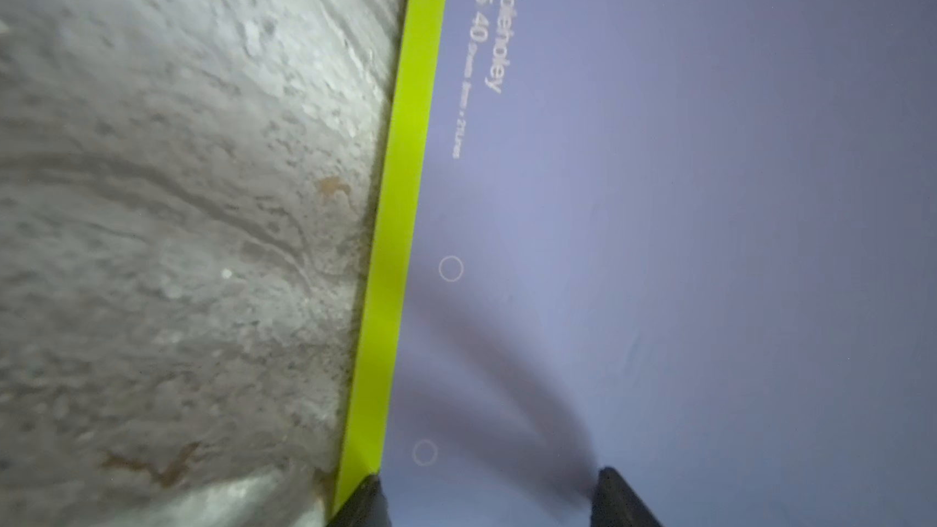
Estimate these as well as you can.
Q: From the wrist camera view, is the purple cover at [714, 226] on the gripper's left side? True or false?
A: false
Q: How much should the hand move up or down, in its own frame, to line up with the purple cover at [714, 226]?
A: up 5.6 cm
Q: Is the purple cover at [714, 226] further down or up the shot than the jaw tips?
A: up
